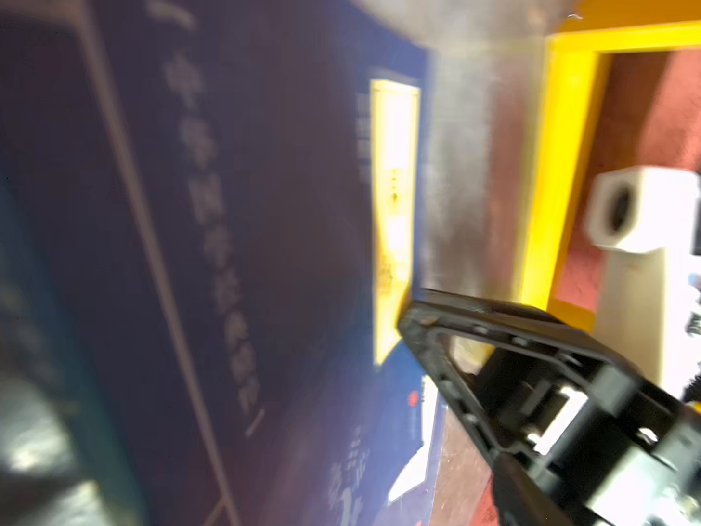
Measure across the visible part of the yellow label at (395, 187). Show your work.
Physical size ≈ 11.3 cm
Edges: (395, 82), (395, 345)
Size in the image = 345 − 82 = 263 px
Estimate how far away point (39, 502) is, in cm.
7.0
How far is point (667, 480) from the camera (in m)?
0.109
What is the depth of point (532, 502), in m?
0.074
